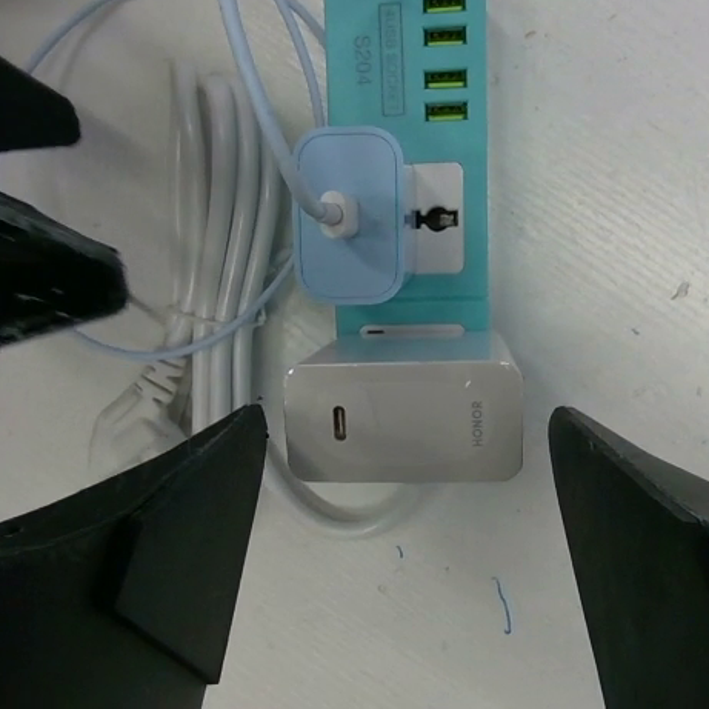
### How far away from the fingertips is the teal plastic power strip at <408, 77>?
I'd put it at 10.4 cm.

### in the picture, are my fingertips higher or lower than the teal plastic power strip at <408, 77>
In the picture, the fingertips appear lower than the teal plastic power strip at <408, 77>.

